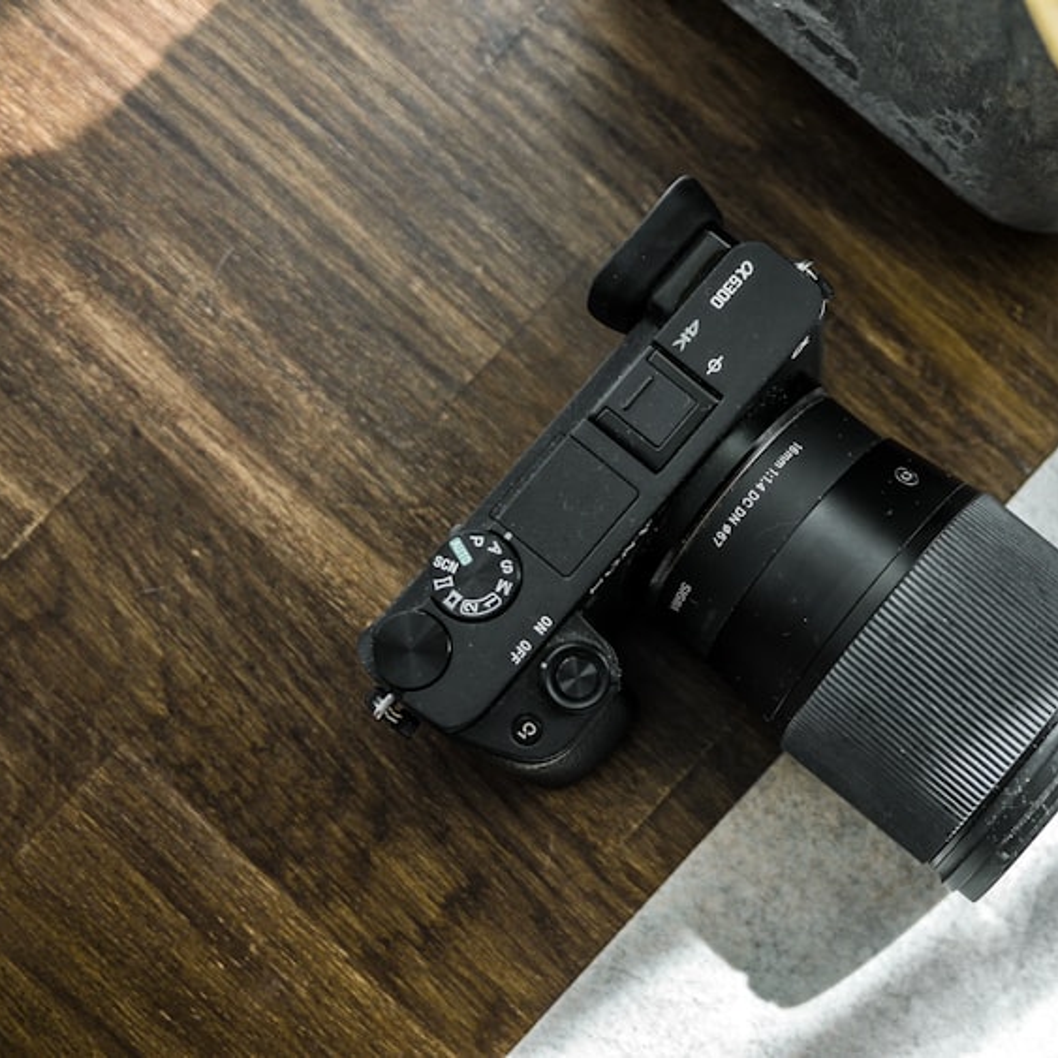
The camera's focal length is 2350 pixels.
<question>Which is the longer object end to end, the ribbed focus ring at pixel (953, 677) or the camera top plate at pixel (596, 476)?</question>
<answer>The camera top plate</answer>
